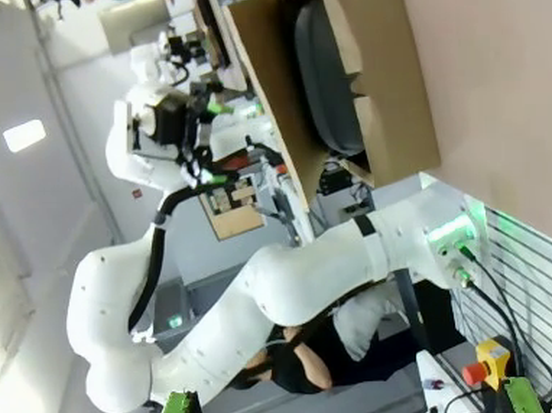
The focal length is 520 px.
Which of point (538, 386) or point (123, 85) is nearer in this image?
point (538, 386)

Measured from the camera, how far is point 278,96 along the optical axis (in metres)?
0.622

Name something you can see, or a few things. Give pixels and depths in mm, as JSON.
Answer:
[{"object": "box", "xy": [353, 67], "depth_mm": 532}]

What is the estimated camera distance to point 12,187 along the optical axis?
3846 millimetres

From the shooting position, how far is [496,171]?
0.468 meters

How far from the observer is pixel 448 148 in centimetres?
55.1

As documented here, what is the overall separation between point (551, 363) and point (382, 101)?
51.1 cm

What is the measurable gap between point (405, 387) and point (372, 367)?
114.6cm

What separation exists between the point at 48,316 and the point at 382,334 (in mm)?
2338

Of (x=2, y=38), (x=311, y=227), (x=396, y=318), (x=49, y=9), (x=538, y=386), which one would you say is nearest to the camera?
(x=538, y=386)

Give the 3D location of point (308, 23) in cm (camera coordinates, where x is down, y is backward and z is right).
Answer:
(-21.9, -60.4, 3.6)

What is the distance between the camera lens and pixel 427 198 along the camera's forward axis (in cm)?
88.9

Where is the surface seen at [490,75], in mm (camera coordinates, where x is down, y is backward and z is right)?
(-116, -418, 181)

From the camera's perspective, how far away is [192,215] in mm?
5448

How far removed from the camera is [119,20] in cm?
578.3

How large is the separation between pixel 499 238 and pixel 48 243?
4003 mm

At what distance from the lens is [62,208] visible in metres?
4.775

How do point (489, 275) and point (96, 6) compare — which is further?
point (96, 6)
